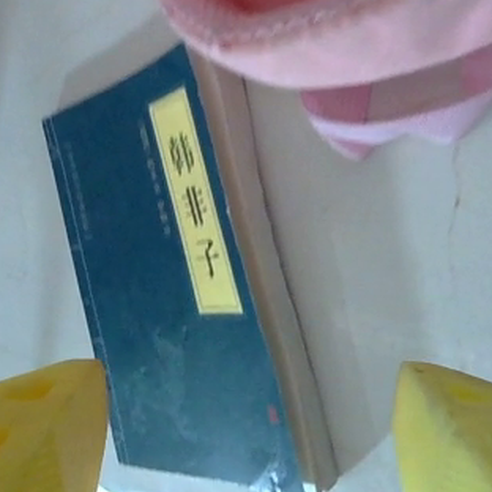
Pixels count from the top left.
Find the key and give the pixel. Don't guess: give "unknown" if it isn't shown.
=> unknown
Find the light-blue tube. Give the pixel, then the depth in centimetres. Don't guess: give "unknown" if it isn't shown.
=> unknown
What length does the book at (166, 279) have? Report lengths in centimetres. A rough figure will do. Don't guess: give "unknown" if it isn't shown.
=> The longest visible dimension of the book at (166, 279) is 20cm.
